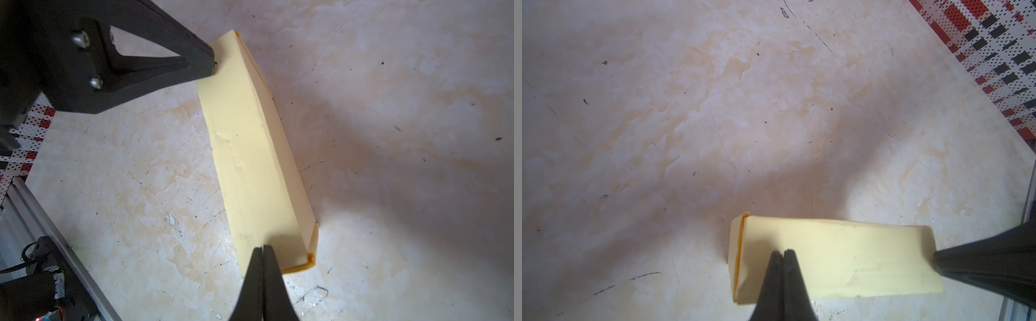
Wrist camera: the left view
**Question:** The box @ [251, 155], left or right of the fingertips, and how much? I need it in mm. Roughly is fine. Just the number. Positive means right.
**Answer:** -4

**Question:** Guess how far the box @ [251, 155] is from the lens. I need it in mm. Roughly is fine. Just the number.
**Answer:** 110

